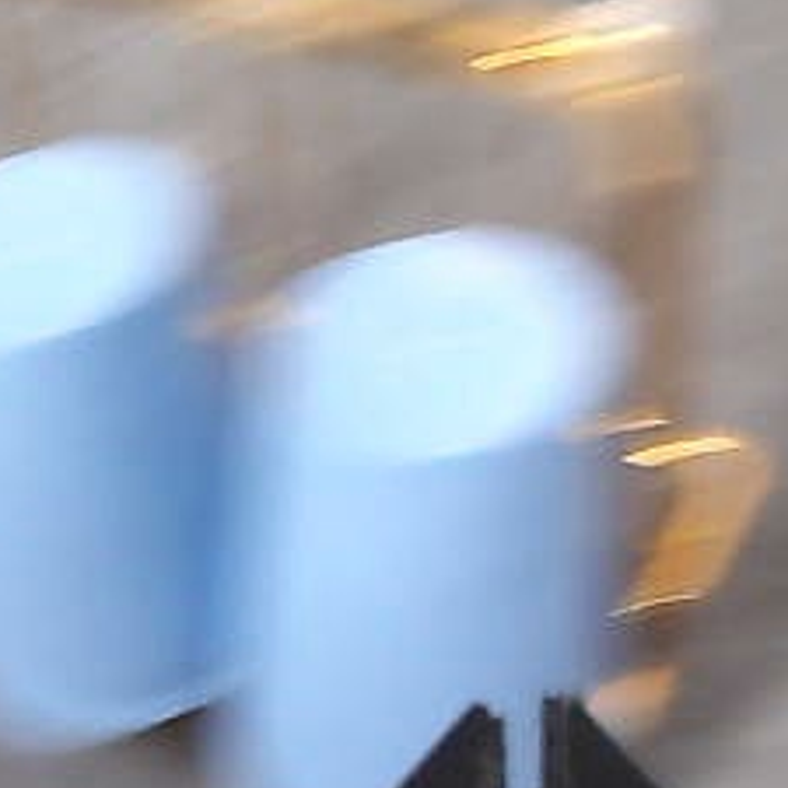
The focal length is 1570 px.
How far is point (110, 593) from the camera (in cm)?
32.5
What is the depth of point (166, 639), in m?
0.34
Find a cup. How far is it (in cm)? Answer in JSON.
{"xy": [40, 292], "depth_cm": 29.3}
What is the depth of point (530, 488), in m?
0.27
